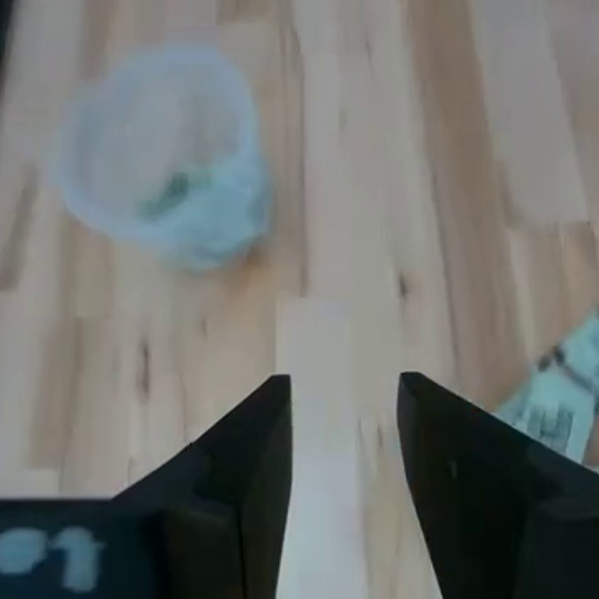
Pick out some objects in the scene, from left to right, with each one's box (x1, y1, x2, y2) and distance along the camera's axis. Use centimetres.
1. clear plastic cup: [55, 45, 271, 270], 31.7 cm
2. light green packet: [496, 366, 596, 463], 25.4 cm

